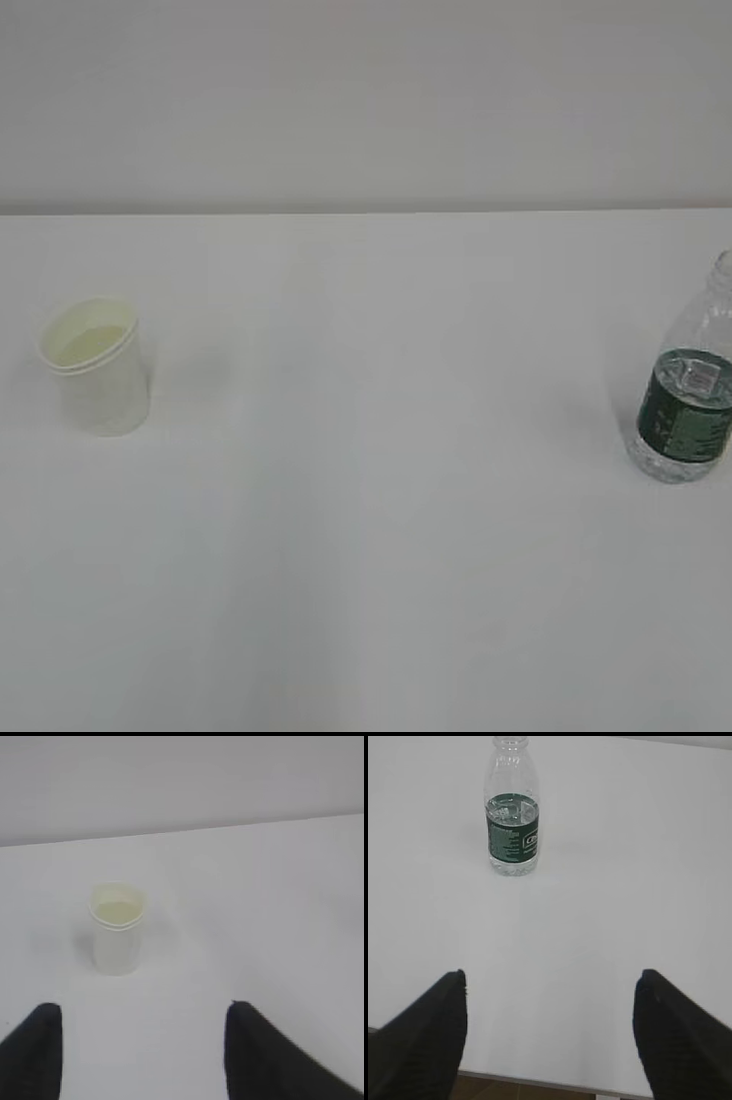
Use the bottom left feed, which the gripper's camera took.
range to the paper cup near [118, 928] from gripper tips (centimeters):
34.1
